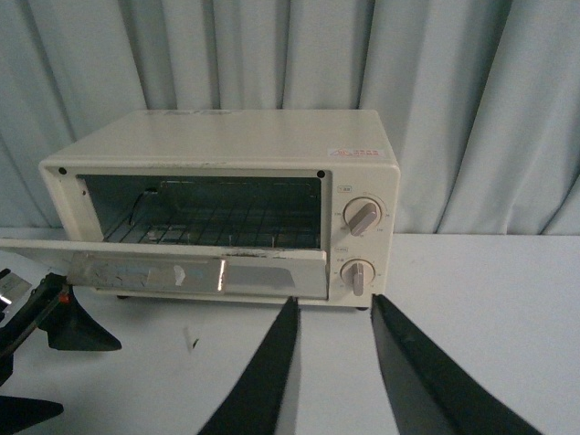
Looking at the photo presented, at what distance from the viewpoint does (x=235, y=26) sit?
1.486 feet

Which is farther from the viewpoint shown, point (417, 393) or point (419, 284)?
point (419, 284)

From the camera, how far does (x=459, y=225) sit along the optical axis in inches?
23.36

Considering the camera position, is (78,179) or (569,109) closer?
(78,179)

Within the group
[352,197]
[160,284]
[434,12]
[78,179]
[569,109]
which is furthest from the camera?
[569,109]

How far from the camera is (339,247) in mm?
380

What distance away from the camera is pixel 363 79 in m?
0.48

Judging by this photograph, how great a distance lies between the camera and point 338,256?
386 mm

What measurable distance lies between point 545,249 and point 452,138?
237 mm

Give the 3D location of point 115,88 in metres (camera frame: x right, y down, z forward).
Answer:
(-0.244, -0.181, 0.508)

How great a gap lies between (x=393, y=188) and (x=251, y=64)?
0.26m

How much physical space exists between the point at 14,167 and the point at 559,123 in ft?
2.67

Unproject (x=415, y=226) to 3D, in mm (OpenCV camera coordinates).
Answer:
(207, 15, 601)

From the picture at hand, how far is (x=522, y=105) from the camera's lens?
0.47 meters

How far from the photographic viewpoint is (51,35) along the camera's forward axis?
1.541 ft

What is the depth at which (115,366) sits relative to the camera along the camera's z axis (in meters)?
0.39

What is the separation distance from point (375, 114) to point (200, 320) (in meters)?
0.35

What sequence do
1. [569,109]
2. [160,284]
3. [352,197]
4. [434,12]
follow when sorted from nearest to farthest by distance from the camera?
1. [160,284]
2. [352,197]
3. [434,12]
4. [569,109]

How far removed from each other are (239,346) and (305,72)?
35.4cm

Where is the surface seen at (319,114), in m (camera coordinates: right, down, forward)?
(0.039, -0.136, 0.481)

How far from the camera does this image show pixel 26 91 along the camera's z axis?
1.691 ft

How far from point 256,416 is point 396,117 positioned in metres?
0.49

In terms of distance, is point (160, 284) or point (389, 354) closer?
point (389, 354)
